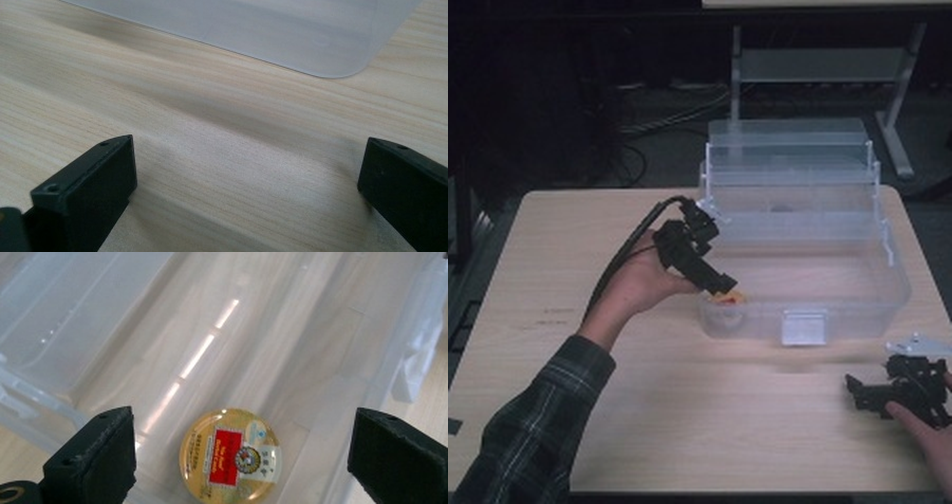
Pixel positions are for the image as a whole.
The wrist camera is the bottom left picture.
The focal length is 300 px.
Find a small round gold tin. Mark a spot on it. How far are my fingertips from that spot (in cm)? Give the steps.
Where the fingertips would meet: at (241, 426), depth: about 11.4 cm
Small round gold tin: at (232, 456), depth: about 20.1 cm
Forward = object depth - fingertip depth = 20.1 - 11.4 = 8.7 cm
Right of the fingertips: about 0.1 cm
Down from the fingertips: about 2.6 cm
Straight-line distance = sqrt(forward^2 + right^2 + down^2) = sqrt(8.7^2 + 0.1^2 + 2.6^2) = 9.1 cm
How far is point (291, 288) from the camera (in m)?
0.28
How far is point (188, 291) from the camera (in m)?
0.27
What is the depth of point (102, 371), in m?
0.25
